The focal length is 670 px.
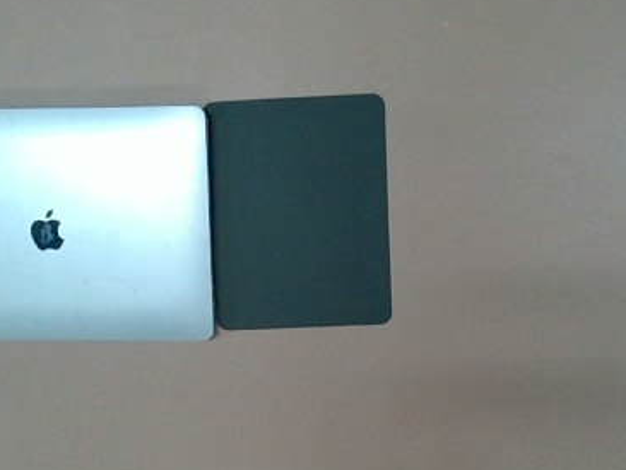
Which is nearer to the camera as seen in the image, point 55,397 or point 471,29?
point 471,29

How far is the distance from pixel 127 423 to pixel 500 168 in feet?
1.399

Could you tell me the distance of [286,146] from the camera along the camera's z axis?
60.9cm

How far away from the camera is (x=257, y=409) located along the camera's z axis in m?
0.626

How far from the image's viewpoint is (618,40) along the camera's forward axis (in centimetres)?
58.7

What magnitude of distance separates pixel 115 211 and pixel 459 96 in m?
0.325

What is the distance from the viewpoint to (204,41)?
0.611 metres

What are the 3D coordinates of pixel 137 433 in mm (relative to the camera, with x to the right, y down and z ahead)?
(-171, 193, 635)

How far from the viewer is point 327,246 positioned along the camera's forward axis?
24.08 inches

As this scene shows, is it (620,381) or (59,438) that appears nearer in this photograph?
(620,381)

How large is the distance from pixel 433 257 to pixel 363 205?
8.0 cm

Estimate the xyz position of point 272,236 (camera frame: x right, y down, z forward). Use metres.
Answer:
(-0.036, 0.003, 0.614)

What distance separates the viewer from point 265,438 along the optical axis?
2.058ft

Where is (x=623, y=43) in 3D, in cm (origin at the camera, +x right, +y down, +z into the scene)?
(27.2, -16.7, 58.6)

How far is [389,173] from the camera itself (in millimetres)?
606

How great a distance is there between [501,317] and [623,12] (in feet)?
0.937

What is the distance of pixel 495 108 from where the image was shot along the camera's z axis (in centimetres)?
59.7

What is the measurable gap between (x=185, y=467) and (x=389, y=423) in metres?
0.204

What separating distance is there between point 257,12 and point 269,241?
0.200 m

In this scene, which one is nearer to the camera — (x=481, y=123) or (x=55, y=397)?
(x=481, y=123)

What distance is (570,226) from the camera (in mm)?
598
